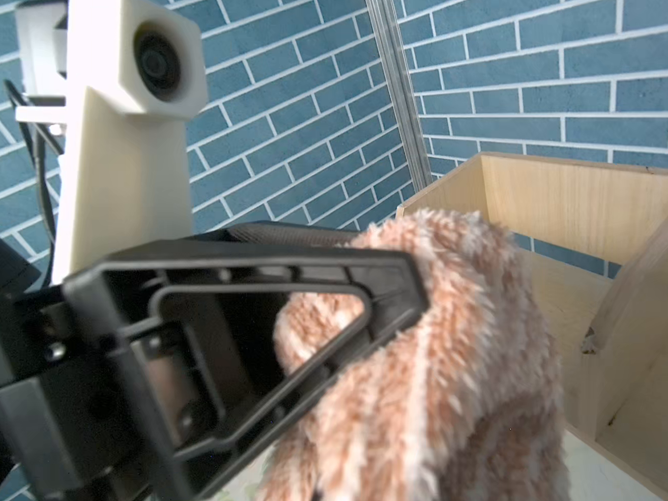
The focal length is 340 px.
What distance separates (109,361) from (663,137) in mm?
542

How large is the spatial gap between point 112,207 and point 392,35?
657 millimetres

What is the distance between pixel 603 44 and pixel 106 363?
1.742 feet

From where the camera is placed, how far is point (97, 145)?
11.1cm

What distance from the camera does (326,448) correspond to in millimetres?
75

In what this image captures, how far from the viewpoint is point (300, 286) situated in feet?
0.291

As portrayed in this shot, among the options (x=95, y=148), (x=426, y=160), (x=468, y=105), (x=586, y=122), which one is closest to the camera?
(x=95, y=148)

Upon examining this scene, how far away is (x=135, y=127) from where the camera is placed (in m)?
0.119

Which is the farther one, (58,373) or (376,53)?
(376,53)

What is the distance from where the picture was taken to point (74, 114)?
4.25 inches

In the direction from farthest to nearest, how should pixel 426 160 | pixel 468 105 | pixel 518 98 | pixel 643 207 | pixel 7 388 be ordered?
1. pixel 426 160
2. pixel 468 105
3. pixel 518 98
4. pixel 643 207
5. pixel 7 388

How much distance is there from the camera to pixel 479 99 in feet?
1.834

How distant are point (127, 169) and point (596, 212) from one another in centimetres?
36.6

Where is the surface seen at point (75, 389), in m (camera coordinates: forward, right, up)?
(0.092, -0.066, -0.033)

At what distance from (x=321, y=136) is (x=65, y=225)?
22.55 inches

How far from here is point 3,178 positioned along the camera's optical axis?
45.5 cm

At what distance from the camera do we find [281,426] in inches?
3.57

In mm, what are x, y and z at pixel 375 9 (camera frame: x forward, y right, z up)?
(606, 77, 410)

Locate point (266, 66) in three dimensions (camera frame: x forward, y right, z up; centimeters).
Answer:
(56.4, -11.0, 28.4)

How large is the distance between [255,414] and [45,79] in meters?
0.133

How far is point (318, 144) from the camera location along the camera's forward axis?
64.8 cm
